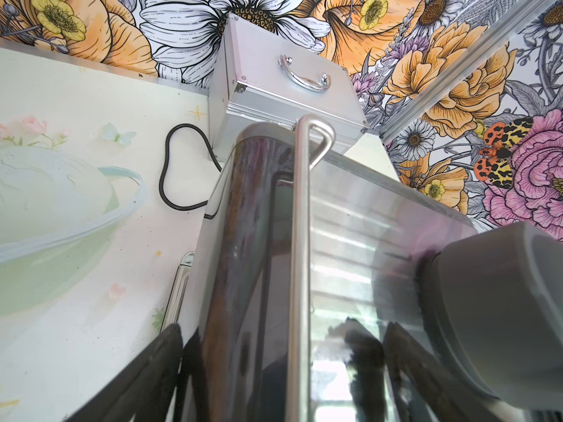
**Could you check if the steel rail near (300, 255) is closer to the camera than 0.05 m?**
No.

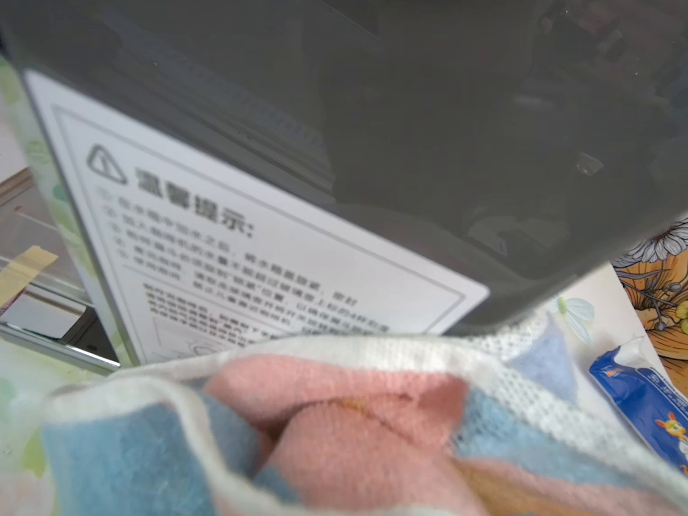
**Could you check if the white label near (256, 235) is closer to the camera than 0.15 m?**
Yes.

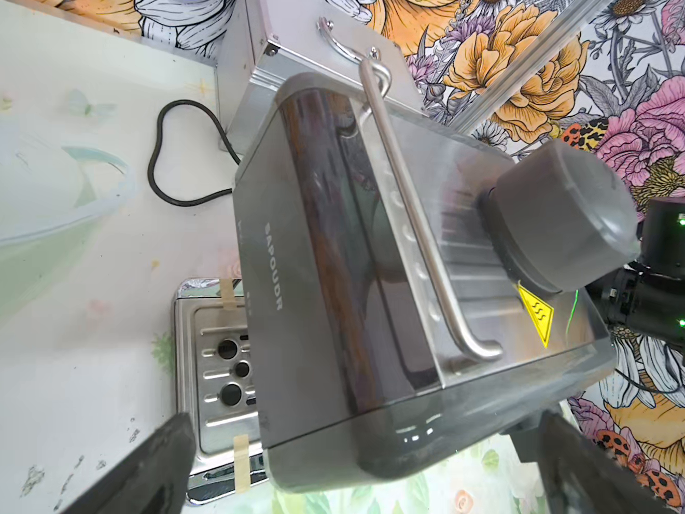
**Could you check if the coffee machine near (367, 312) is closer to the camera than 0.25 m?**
Yes.

